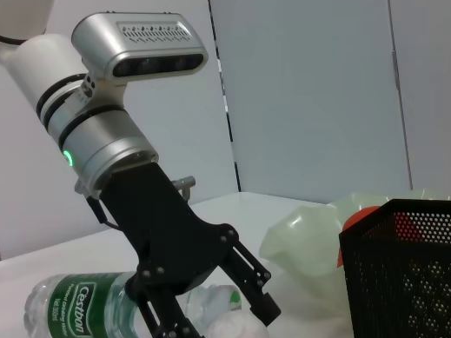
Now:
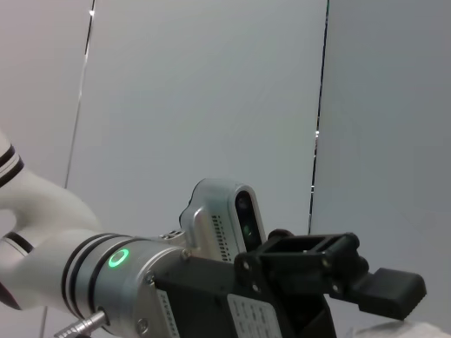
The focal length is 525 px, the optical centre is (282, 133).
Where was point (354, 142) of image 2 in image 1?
out of view
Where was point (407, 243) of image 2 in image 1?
[302, 75]
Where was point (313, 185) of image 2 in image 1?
[216, 42]
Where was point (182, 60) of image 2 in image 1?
out of view
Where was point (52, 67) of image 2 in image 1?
out of view
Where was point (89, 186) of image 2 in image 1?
out of view
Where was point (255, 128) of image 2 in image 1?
out of view
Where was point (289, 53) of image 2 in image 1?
out of view
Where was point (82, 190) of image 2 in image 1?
out of view
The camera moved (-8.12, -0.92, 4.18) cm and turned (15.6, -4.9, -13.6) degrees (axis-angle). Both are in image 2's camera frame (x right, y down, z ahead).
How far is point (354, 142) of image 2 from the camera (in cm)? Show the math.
Match in image 1: out of view, so can't triangulate
Depth by eye: about 85.8 cm
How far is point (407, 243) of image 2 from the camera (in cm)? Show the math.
Match in image 1: (302, 75)
Lens distortion: small
Corrected for the turn = (302, 75) rotated by (-15.6, 4.9, 13.6) degrees = (344, 230)
Disparity in x = 344 - 407 = -63 px
Pixels from centre = 344 - 282 = 62 px
Depth = (focal length * move right - pixels from centre * move ahead) / disparity = (525 * (-8.12) - 62 * 4.18) / (-63) = (-4263 - 259.16) / (-63) = -4522.16 / (-63) = 71.8 cm
